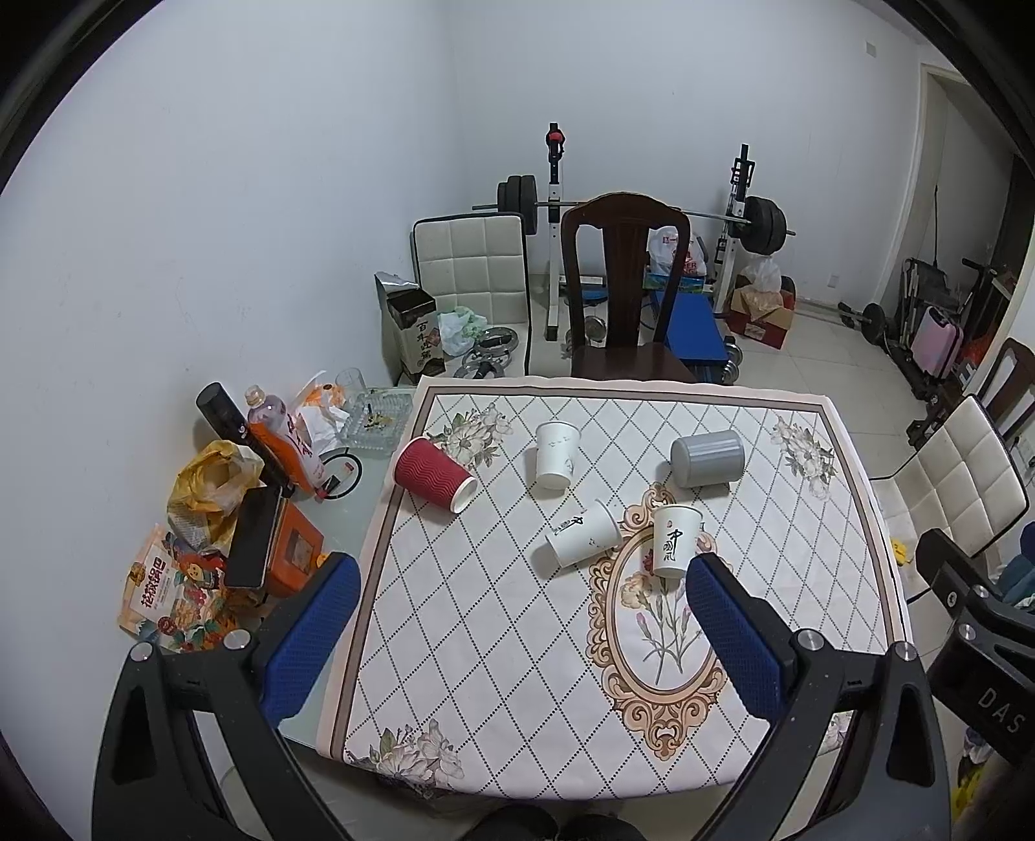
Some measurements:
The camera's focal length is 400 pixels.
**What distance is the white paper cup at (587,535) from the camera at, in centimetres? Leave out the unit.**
49.6

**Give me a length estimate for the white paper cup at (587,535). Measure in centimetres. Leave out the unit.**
8.8

